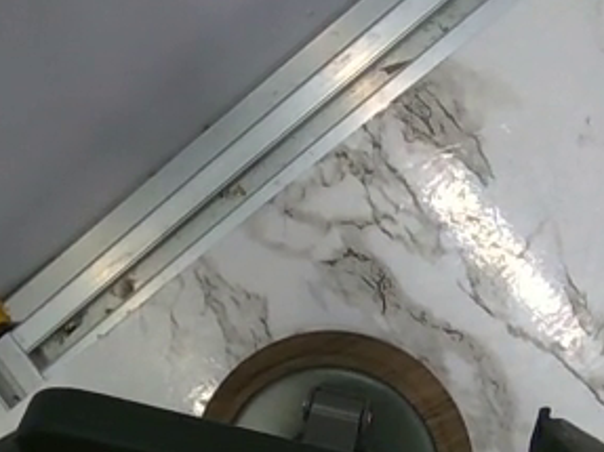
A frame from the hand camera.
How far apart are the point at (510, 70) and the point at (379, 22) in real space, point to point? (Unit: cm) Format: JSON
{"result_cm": 5.6}
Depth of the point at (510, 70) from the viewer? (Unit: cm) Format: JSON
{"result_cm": 27.4}
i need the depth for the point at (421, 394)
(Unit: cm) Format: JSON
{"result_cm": 25.9}
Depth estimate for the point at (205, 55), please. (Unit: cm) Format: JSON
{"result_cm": 27.4}
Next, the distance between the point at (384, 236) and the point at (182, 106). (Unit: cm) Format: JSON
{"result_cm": 8.3}
